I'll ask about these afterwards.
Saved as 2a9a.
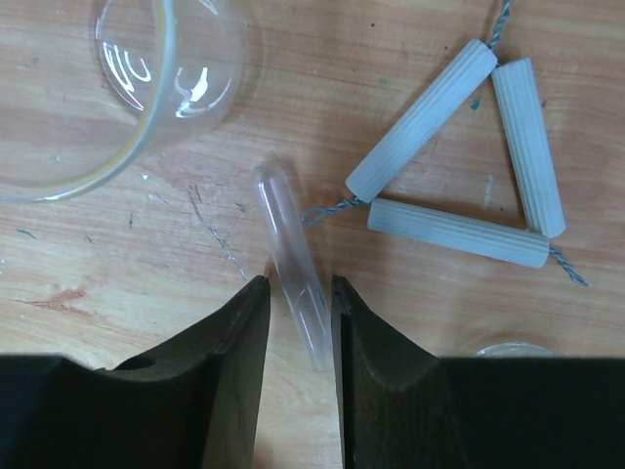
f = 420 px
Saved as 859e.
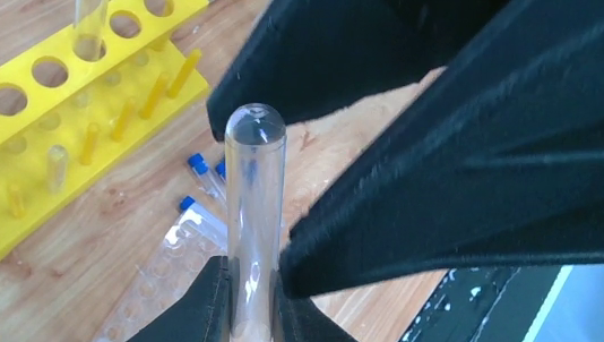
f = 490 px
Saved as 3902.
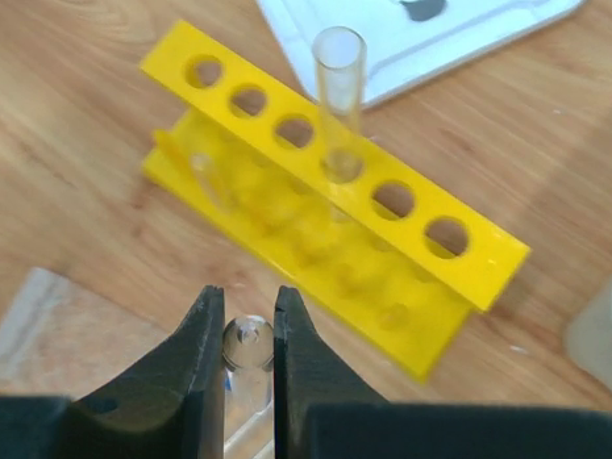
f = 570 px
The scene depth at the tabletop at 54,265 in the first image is 0.157 m.
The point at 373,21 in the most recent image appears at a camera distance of 0.414 m.
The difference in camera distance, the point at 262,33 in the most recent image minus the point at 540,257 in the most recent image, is 0.058 m.
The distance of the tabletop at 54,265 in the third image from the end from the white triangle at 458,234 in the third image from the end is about 0.145 m.
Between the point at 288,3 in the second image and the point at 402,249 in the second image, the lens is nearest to the point at 402,249 in the second image.
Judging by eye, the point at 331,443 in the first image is 0.177 m from the camera.
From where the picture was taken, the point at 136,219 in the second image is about 0.386 m away.
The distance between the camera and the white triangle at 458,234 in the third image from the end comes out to 0.131 m.
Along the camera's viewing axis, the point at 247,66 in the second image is 0.109 m out.
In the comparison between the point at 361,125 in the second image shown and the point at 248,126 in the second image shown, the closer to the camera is the point at 248,126 in the second image shown.
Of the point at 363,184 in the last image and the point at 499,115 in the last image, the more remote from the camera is the point at 499,115 in the last image.
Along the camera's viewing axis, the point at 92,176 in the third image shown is 0.399 m out.
